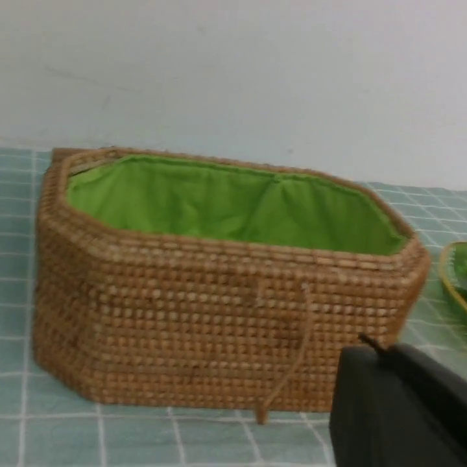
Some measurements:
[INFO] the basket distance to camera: 0.345m
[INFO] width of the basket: 0.234m
